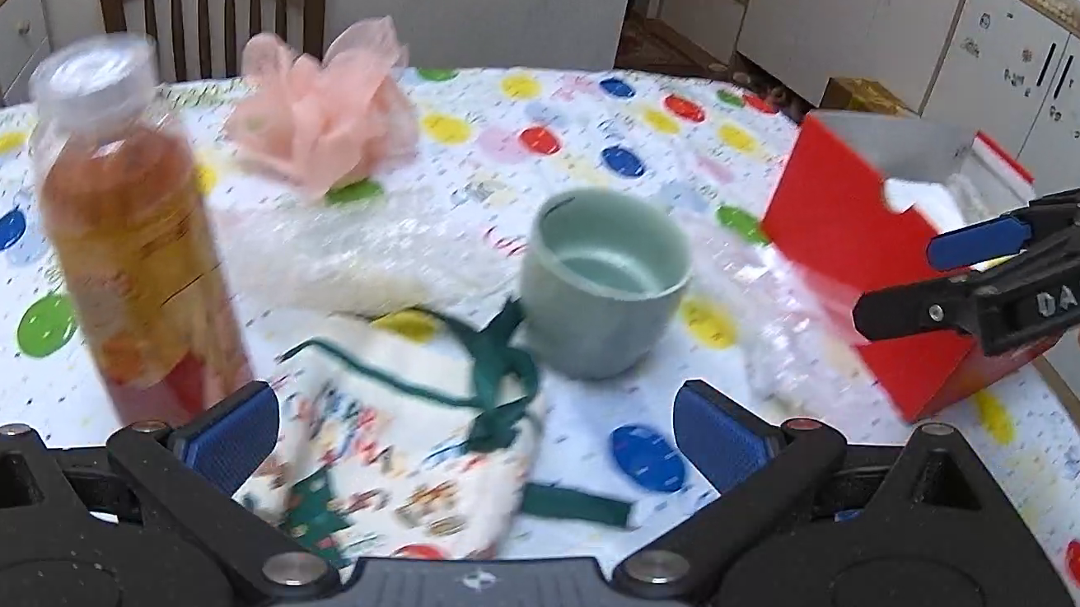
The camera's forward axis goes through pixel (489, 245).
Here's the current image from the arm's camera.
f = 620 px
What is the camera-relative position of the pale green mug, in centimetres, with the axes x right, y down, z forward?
[5.7, 4.4, 28.7]
